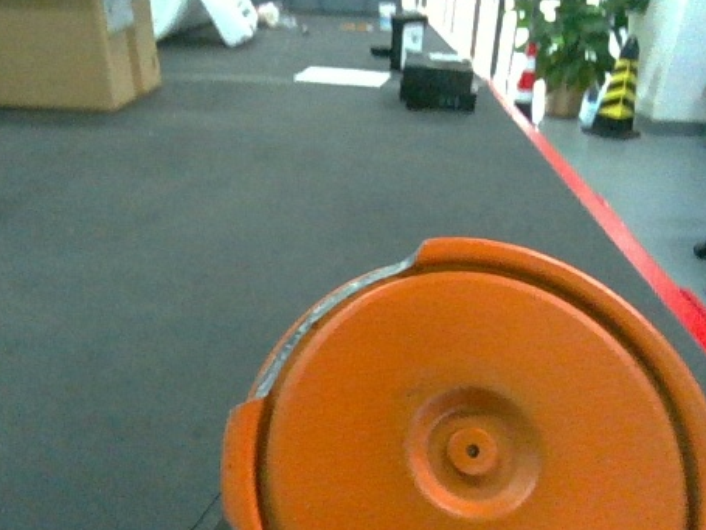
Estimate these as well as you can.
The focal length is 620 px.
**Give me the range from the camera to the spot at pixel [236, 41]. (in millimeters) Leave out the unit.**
1933

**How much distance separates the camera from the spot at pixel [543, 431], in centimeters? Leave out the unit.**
6.6

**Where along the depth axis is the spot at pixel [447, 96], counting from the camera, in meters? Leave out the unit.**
1.252

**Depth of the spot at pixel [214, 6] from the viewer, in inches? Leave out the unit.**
74.5

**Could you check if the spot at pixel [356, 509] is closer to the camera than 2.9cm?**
nope

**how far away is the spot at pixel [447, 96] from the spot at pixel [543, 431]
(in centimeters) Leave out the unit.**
124.6

